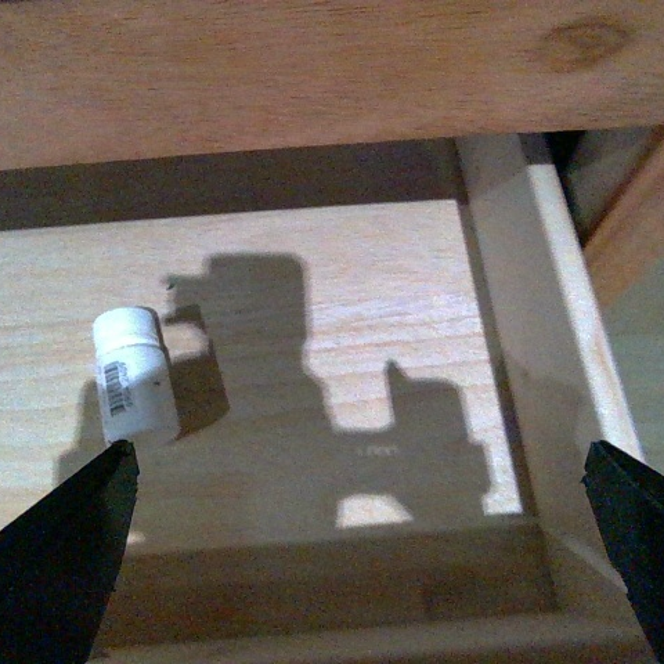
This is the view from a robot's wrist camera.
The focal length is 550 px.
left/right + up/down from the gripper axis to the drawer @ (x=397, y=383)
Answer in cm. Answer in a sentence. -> Move the gripper 3.0 centimetres right and 7.3 centimetres down.
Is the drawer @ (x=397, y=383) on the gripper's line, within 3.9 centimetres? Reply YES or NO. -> NO
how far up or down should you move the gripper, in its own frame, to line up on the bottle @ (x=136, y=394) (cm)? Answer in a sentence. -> It's 6.0 centimetres down in the gripper's frame.
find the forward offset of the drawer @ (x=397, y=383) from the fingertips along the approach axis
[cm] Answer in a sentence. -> The drawer @ (x=397, y=383) is 13.0 centimetres ahead.
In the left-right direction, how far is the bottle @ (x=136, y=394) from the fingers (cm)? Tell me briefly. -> 7.9 centimetres left.
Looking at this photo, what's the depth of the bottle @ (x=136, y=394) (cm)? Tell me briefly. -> About 22.0 centimetres.
